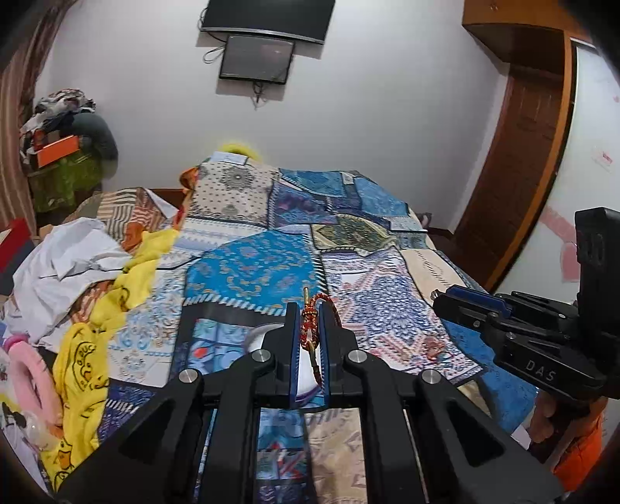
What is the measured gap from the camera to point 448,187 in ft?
6.301

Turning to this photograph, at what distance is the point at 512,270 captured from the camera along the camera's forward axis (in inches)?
40.11

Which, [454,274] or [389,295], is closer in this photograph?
[389,295]

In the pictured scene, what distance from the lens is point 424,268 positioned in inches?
19.04

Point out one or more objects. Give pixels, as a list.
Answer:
- wooden door [523, 175]

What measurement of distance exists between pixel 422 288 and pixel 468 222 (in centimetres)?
206.3

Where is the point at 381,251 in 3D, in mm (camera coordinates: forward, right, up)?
(475, 145, -4)

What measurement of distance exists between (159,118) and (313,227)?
133.1 cm

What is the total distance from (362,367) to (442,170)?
7.180 ft

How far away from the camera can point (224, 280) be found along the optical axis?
33.4cm

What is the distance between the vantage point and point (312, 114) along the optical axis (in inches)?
53.00

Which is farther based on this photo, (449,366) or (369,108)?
(369,108)

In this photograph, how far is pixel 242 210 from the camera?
61.8cm

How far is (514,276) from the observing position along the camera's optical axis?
3.268 feet

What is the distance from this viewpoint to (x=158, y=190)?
2.725 ft

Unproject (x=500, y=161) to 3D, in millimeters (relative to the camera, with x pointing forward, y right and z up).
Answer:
(1514, 1692, 786)

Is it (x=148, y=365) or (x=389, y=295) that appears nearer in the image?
(x=148, y=365)

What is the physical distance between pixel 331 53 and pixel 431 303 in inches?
59.54
